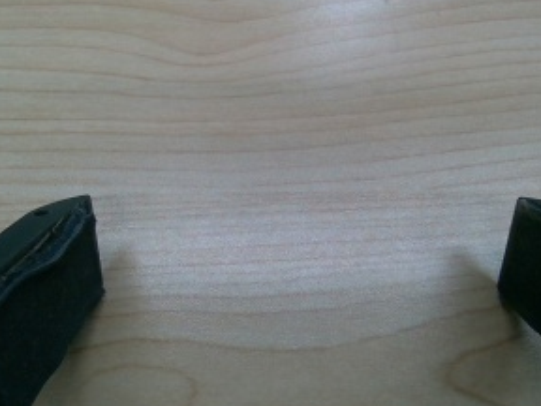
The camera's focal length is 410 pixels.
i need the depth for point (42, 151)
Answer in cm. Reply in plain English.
Estimated at 11.2 centimeters.
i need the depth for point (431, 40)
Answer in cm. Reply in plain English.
Estimated at 12.9 centimeters.
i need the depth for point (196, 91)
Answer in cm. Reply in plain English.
Estimated at 12.0 centimeters.
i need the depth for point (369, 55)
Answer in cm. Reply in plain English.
Estimated at 12.6 centimeters.
